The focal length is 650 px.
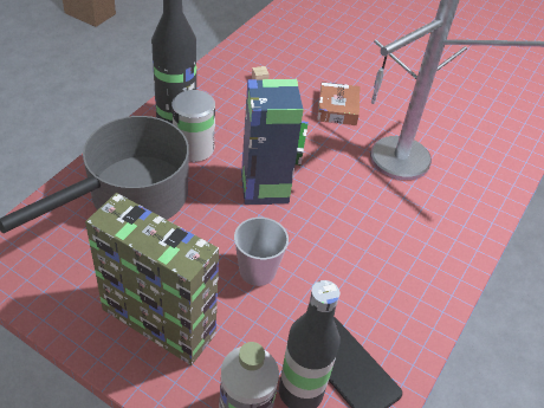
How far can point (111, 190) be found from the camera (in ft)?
3.22

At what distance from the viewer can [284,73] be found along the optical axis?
134.9 centimetres

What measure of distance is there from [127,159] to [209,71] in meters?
0.31

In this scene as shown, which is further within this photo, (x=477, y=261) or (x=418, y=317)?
(x=477, y=261)

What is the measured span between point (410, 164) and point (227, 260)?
1.261ft

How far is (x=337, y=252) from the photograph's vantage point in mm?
1042

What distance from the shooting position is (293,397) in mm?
835

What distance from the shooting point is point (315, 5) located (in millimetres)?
1538

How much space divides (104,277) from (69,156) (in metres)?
1.50

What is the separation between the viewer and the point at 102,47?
269.8cm

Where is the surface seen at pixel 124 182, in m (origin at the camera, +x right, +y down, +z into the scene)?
(-0.254, -0.037, 1.100)

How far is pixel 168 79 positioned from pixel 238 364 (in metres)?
0.54

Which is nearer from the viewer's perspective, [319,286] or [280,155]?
[319,286]

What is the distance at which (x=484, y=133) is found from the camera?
49.91 inches

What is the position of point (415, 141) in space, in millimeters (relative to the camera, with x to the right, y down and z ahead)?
(260, -115, 1216)

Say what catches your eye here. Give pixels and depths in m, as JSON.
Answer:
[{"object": "box", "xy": [338, 103], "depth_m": 1.251}, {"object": "can", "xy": [195, 122], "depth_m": 1.081}, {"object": "cup", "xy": [259, 245], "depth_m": 1.002}, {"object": "pot", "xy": [127, 164], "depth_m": 1.129}]

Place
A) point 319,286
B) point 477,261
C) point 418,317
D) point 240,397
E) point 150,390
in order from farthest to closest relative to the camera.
1. point 477,261
2. point 418,317
3. point 150,390
4. point 240,397
5. point 319,286

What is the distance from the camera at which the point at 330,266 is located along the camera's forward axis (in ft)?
3.35
